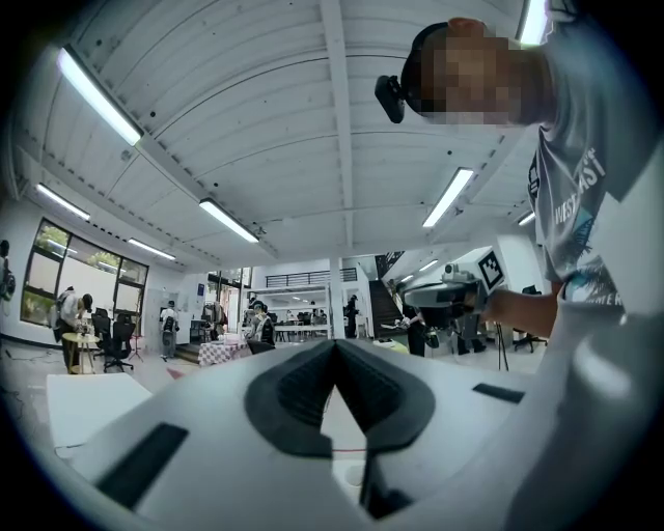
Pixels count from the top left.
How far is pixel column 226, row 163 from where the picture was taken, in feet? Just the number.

4.2

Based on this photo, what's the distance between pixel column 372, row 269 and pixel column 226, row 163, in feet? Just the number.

16.2

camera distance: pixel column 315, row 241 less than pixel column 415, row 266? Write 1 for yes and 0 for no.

1

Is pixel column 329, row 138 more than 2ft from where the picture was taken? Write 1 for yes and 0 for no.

1

